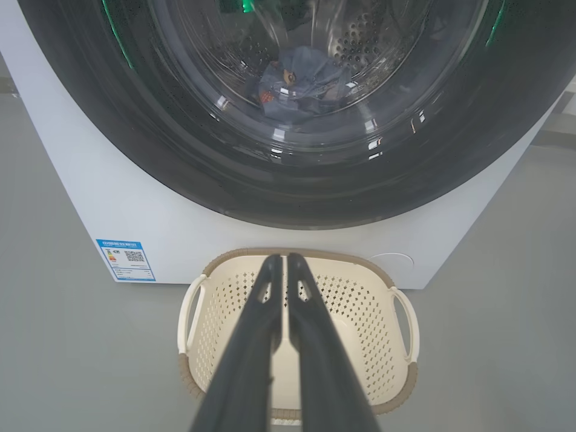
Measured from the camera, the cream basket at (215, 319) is four hundred sixty-seven millimetres away.
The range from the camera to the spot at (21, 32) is two hundred fifty-two millimetres.
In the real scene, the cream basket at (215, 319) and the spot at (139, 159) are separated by two hundred seventy-four millimetres, point to point.
